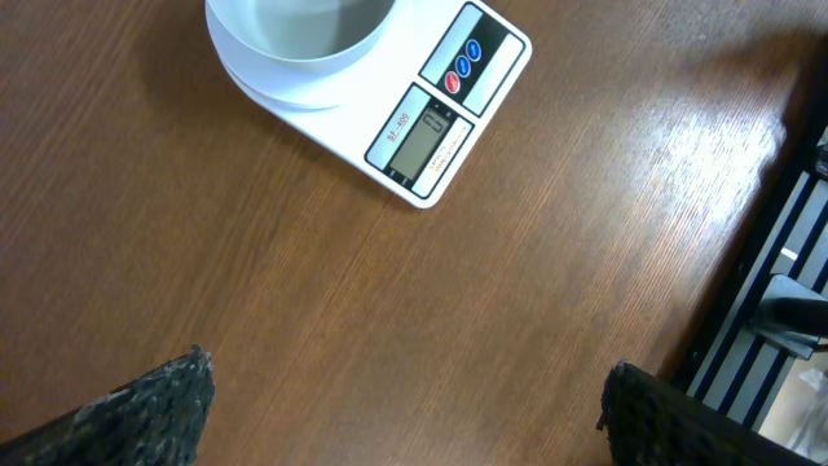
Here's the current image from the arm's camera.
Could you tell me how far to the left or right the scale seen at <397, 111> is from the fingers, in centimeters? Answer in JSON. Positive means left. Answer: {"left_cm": 1.2}
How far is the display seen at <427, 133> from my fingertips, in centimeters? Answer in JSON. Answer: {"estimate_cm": 23.8}
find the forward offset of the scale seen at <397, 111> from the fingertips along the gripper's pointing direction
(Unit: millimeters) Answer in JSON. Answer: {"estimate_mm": 241}
